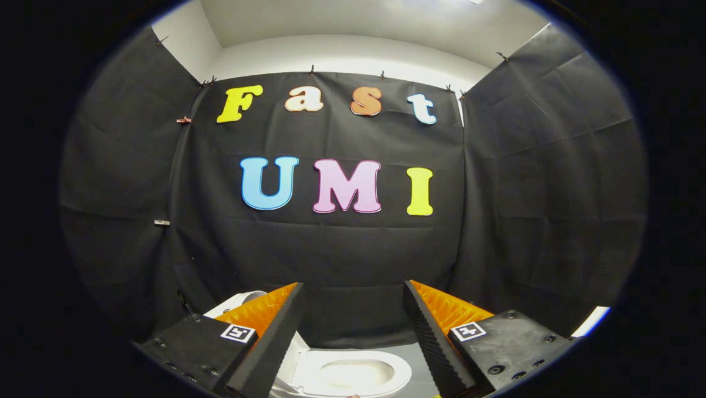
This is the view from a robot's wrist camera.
From the viewpoint of this photo, the point at 476,300 is 901 millimetres away.
The depth at the point at 393,140 is 1168 millimetres.
From the camera's viewpoint, the closer of the point at 517,242 and the point at 241,68 is the point at 517,242.
The image puts the point at 386,89 at a depth of 1239 millimetres.
The point at 338,242 is at a depth of 1020 millimetres.
Along the camera's viewing axis, the point at 377,209 is 1079 millimetres out.
The straight-line distance between the point at 241,68 and the point at 517,242 is 2302 millimetres.
